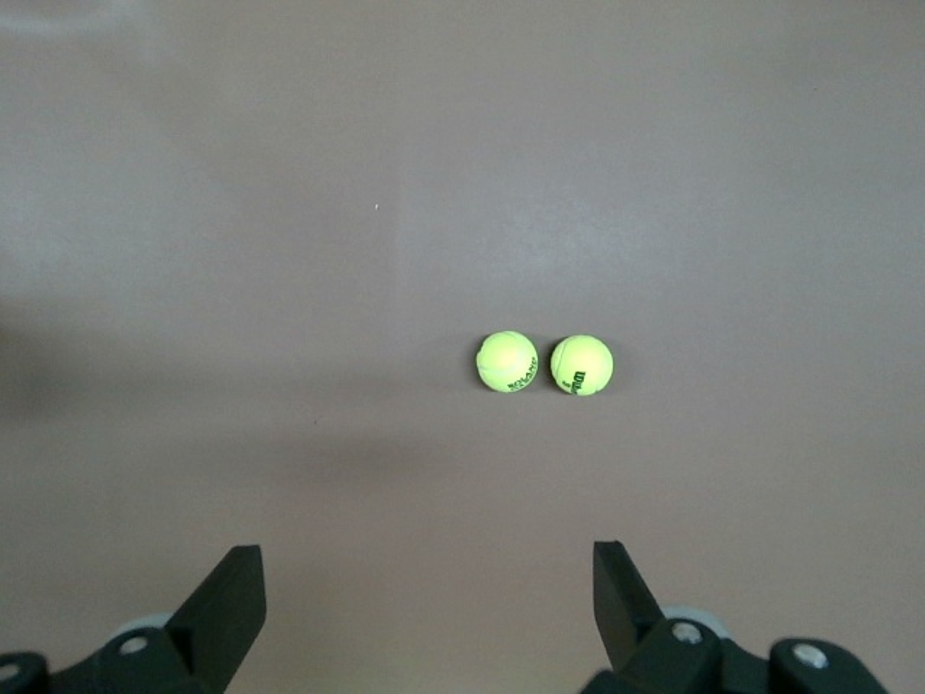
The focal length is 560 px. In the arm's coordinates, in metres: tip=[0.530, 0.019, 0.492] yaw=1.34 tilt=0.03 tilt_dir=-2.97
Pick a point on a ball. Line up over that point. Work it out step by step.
Ball: pixel (506, 360)
Going straight down, the gripper lands at: (458, 365)
Offset right in the image ≈ 0.052 m
Offset up in the image ≈ 0.010 m
Image right, in the arm's axes = (cos(yaw), sin(yaw)) = (cos(1.34), sin(1.34)) = (0.229, 0.973)
Image up, in the arm's axes = (-sin(yaw), cos(yaw)) = (-0.973, 0.229)
Move = offset right × image right + offset up × image up = 0.052 × (0.229, 0.973) + 0.010 × (-0.973, 0.229) = (0.002, 0.053) m
Target = tip + move = (0.530, 0.019) + (0.002, 0.053) = (0.532, 0.072) m
Length of the move = √(0.002² + 0.053²) = 0.053 m
Lined up to begin with (within 0.02 m)? 0.053 ≥ 0.02, so no
